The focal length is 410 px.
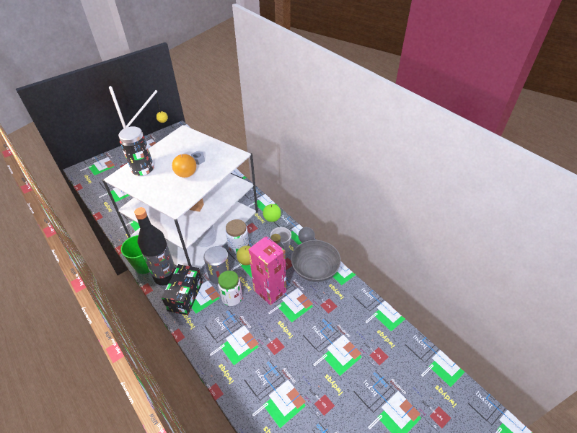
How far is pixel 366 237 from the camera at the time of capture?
5.930ft

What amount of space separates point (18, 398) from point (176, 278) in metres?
1.195

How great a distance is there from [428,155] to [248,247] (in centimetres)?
64.8

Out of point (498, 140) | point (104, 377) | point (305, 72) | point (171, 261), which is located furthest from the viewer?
point (104, 377)

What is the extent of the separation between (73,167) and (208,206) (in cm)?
74.5

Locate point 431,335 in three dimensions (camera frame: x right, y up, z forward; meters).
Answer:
(0.620, -0.517, 1.764)

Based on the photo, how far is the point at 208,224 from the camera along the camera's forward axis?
1.287 meters

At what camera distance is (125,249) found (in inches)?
50.64

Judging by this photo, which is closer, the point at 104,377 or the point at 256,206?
the point at 256,206

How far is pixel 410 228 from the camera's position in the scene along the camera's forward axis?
1.538 metres

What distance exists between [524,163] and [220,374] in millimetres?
978

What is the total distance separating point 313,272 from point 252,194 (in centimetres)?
43.2

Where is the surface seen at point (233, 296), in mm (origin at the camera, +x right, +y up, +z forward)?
(-162, -235, 1199)

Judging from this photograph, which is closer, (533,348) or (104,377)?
(533,348)

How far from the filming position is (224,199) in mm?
1362

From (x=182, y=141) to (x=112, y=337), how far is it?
871 millimetres

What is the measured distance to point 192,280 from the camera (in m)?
1.215

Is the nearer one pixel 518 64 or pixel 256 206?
pixel 256 206

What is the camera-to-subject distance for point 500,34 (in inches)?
75.46

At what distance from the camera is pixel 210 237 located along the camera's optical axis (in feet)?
4.505

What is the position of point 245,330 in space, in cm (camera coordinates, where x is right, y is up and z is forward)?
(-12.5, -33.2, 118.4)

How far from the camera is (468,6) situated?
1972mm

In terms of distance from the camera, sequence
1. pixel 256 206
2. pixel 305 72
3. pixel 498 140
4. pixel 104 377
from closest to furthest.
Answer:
pixel 498 140, pixel 256 206, pixel 305 72, pixel 104 377
